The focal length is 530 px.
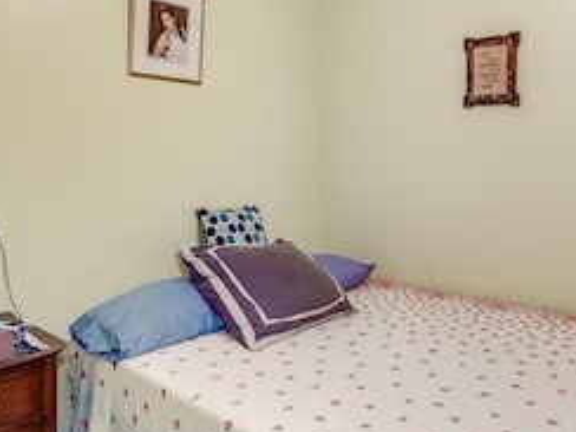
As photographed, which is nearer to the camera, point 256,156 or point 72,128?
point 72,128

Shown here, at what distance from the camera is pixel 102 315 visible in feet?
6.51

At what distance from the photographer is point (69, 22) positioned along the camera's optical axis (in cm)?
211

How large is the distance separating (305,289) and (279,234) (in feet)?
2.80

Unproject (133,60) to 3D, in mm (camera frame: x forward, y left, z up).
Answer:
(2295, 655, 692)

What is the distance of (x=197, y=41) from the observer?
2.50m

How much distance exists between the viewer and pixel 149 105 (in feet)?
7.83

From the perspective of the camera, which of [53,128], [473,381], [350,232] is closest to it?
[473,381]

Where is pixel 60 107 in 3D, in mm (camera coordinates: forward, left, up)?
(2125, 881, 444)

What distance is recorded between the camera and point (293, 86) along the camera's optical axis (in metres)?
2.97

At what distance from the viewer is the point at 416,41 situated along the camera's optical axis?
2.63 metres

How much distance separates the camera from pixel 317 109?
3.11 metres

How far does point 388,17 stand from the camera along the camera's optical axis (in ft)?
8.98

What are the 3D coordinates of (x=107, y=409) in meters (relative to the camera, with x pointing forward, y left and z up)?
(1.91, 0.60, -0.64)

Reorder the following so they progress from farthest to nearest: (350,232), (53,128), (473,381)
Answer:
1. (350,232)
2. (53,128)
3. (473,381)

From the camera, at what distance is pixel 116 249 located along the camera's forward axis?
2334 millimetres

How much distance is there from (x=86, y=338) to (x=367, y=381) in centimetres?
102

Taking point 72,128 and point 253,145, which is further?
point 253,145

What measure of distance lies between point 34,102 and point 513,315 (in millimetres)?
2105

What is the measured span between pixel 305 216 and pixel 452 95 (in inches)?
43.1

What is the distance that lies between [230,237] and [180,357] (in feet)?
2.81

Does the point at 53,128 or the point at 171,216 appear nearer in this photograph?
the point at 53,128

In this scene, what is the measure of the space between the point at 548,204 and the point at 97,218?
1.93m
